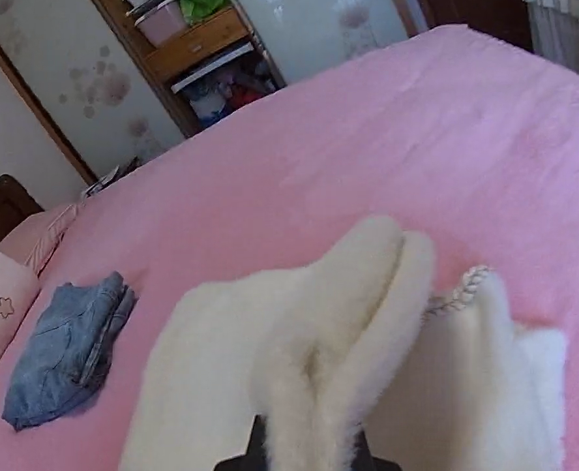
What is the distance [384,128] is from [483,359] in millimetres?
535

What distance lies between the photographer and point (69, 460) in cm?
40.9

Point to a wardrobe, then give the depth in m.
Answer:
(175, 3), 1.970 m

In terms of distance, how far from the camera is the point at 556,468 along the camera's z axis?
0.171 meters

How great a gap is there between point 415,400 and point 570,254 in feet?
0.649

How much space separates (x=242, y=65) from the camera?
238.5 centimetres

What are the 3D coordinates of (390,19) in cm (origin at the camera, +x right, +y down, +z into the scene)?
(48.8, -113.1, 179.2)

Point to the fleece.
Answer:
(336, 348)

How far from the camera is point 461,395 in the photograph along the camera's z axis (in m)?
0.231

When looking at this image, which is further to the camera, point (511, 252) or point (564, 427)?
point (511, 252)

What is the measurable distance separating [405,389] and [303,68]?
2.017 m

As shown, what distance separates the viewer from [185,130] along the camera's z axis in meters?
2.249

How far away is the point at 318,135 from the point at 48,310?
66.4 cm

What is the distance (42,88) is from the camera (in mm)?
2055

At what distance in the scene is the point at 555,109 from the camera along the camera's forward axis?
477mm

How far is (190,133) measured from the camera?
2.279 m

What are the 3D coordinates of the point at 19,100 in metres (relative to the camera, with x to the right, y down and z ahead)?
(-1.685, -0.957, 2.025)

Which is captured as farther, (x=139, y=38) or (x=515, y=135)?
(x=139, y=38)

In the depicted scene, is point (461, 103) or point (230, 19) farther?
point (230, 19)
